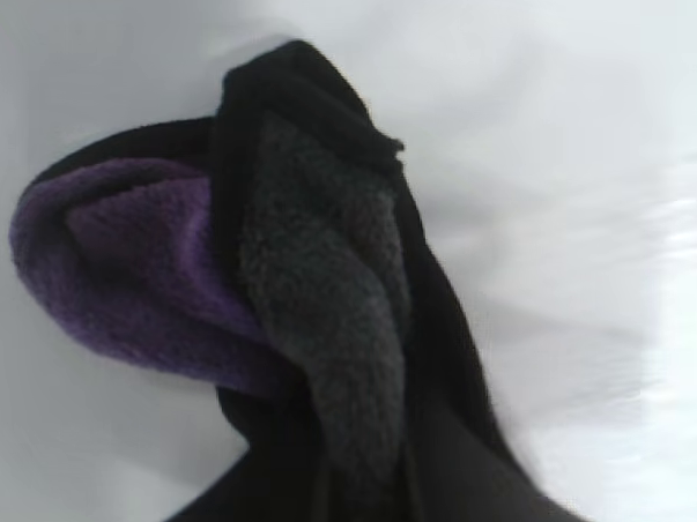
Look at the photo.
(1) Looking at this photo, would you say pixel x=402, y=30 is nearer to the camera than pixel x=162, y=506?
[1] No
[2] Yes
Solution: [2]
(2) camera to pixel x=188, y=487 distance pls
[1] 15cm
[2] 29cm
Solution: [1]
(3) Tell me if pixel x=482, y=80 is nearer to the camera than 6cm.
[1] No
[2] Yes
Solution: [1]
